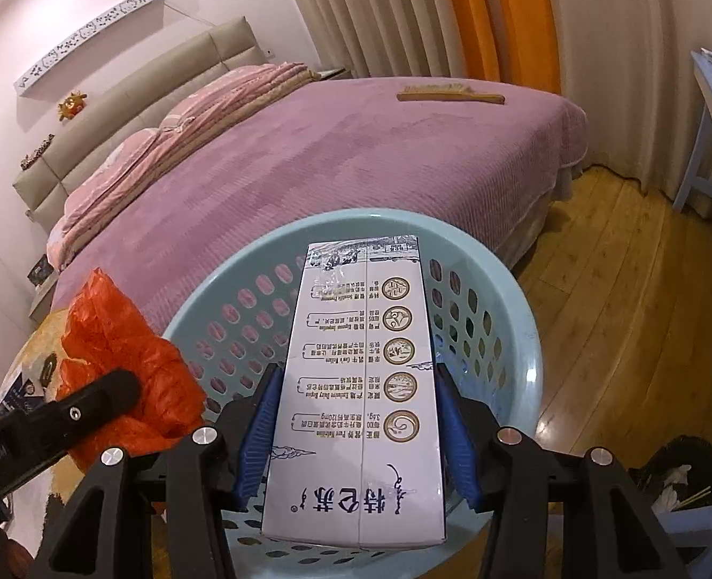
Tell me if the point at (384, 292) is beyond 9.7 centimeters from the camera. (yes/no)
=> Yes
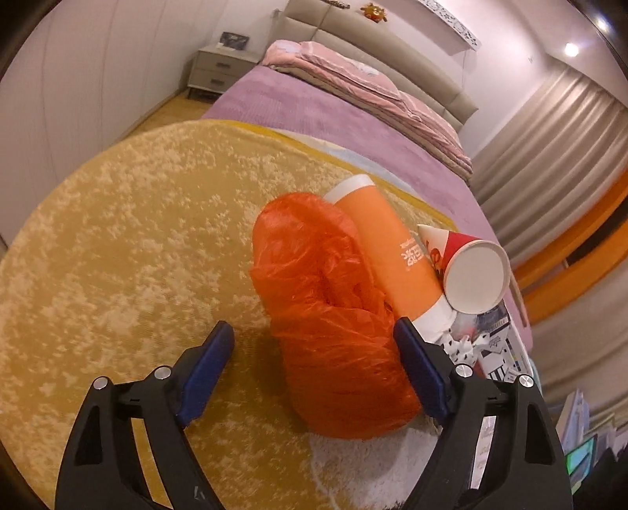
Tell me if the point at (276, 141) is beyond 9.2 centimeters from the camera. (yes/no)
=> Yes
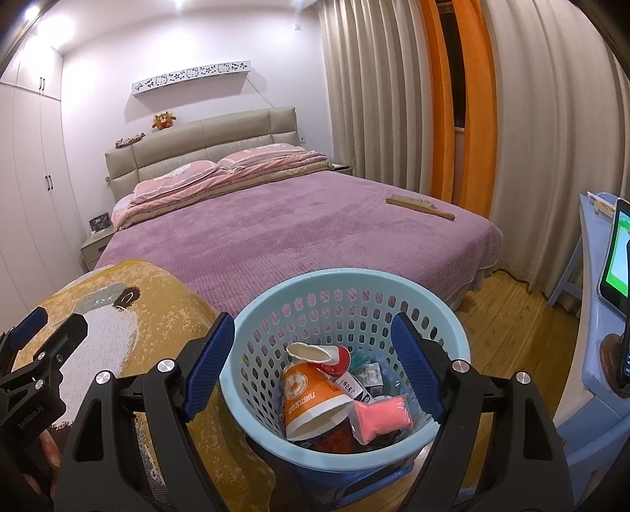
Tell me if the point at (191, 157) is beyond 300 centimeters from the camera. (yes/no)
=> No
